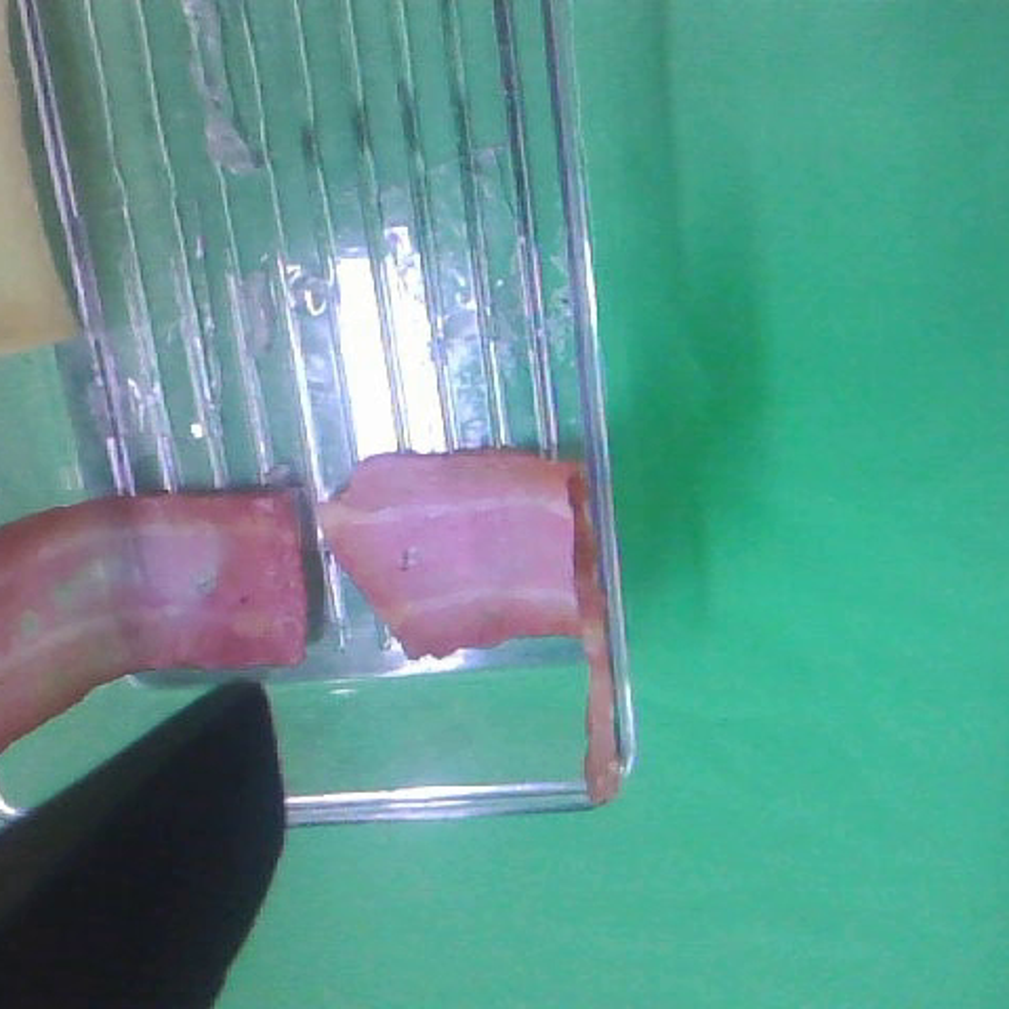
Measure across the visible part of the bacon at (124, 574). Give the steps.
Real size ≈ 4.2 cm
Endpoints: (101, 498), (153, 669)
Size in pixels = √((153 − 101)² + (669 − 498)²) = 179 px
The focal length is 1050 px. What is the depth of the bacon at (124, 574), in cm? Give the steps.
Distance from the camera = focal length × real size / size in pixels = 1050 × 4.2 / 179 = 24.6 cm
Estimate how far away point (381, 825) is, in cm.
26.8
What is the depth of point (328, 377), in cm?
23.8
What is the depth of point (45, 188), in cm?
23.1
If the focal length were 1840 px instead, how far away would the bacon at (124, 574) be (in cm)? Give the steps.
Distance from the camera = focal length × real size / size in pixels = 1840 × 4.2 / 179 = 43.2 cm
